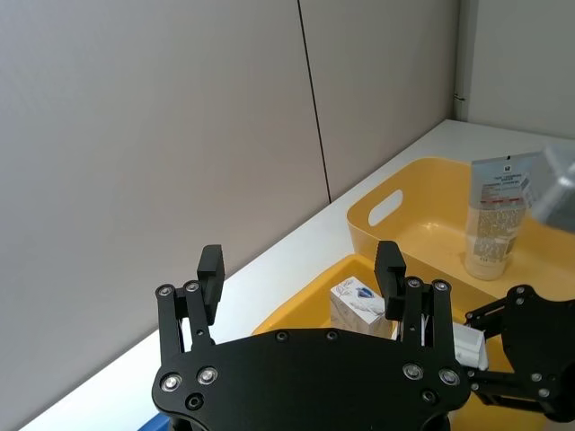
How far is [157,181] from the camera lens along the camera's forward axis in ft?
1.40

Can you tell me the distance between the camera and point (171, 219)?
18.12 inches

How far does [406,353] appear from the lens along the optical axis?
10.9cm

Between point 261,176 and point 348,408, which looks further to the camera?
point 261,176

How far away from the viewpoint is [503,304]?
244 millimetres

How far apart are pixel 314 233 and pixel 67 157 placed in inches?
15.13

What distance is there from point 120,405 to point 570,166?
0.49 meters

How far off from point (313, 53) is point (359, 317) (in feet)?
1.25

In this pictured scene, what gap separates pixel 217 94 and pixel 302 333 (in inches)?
15.07

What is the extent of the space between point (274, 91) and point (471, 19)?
1.676ft

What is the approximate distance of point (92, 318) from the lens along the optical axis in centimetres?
43.6

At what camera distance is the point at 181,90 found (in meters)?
0.40

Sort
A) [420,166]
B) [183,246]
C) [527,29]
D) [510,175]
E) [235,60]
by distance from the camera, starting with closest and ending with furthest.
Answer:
[510,175] → [235,60] → [183,246] → [420,166] → [527,29]

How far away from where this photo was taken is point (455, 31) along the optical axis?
754 mm

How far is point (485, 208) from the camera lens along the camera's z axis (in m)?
0.41

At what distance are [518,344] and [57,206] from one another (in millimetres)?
416

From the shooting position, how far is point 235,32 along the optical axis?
0.42 metres

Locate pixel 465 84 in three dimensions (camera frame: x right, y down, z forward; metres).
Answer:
(0.414, -0.304, 0.811)

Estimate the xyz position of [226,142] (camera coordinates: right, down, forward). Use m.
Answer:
(-0.080, -0.099, 0.474)

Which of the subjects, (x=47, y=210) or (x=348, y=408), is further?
(x=47, y=210)

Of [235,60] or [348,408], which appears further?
[235,60]

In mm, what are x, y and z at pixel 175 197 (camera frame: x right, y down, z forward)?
(-142, -24, 453)

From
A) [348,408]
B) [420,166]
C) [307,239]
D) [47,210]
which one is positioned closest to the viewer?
[348,408]
